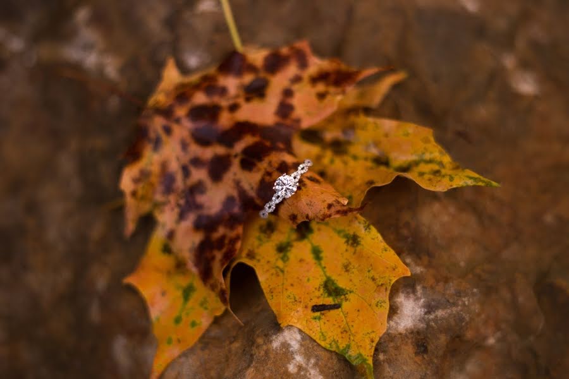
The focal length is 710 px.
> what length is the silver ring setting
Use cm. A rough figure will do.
2
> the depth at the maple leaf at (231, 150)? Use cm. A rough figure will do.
19
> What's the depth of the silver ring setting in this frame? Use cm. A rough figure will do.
18
